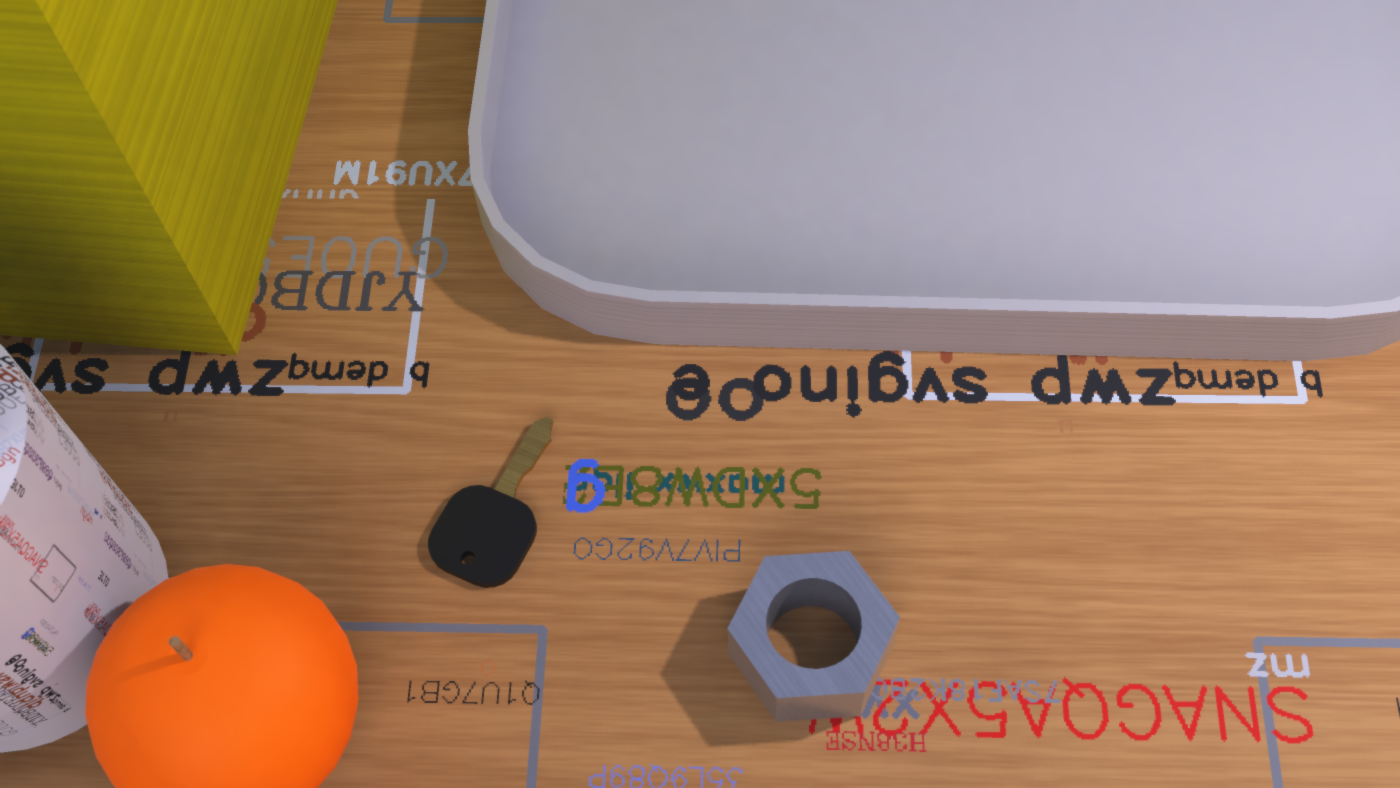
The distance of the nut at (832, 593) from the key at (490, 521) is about 9.8 cm.
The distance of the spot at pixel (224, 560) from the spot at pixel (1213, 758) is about 27.1 cm.
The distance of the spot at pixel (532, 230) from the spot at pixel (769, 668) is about 16.3 cm.
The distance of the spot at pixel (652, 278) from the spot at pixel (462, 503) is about 9.0 cm.
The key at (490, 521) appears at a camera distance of 44.9 cm.
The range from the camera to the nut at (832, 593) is 42.6 cm.
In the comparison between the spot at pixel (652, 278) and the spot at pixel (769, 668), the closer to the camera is the spot at pixel (769, 668).
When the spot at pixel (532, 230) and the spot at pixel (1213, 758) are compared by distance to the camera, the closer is the spot at pixel (1213, 758).
